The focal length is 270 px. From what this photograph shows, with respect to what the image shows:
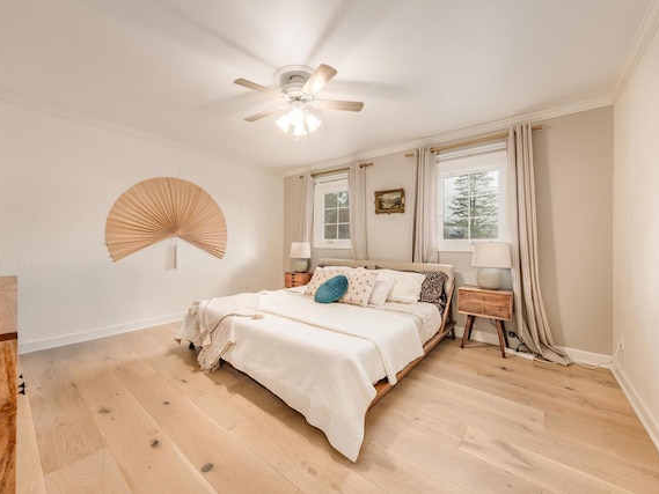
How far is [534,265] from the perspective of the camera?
9.00 ft

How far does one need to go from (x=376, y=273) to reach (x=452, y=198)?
1352 millimetres

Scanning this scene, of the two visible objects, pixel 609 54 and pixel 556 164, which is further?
pixel 556 164

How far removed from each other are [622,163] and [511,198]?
2.57 ft

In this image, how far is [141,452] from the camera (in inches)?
55.2

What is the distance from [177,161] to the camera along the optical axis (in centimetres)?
357

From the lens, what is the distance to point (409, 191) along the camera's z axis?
3.59 metres

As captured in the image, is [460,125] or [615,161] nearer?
[615,161]

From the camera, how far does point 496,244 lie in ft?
8.84

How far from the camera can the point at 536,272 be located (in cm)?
273

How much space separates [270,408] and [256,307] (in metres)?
0.91

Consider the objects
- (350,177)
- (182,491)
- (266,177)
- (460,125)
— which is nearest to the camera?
(182,491)

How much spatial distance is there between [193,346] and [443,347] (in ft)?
8.62

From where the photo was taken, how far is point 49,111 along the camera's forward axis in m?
2.59

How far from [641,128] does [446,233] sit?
171 cm

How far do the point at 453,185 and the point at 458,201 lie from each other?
210 millimetres

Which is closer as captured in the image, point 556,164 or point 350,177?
point 556,164

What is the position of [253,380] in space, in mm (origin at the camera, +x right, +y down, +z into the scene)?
(-623, 1072, 2167)

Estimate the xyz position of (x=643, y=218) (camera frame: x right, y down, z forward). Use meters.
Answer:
(2.09, -0.19, 1.91)

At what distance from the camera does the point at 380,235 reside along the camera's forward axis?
3838mm

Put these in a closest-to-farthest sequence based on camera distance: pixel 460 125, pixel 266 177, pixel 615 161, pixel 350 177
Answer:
1. pixel 615 161
2. pixel 460 125
3. pixel 350 177
4. pixel 266 177

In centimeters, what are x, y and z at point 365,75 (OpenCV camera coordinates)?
(27, -135, 215)

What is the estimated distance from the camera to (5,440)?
0.72 metres
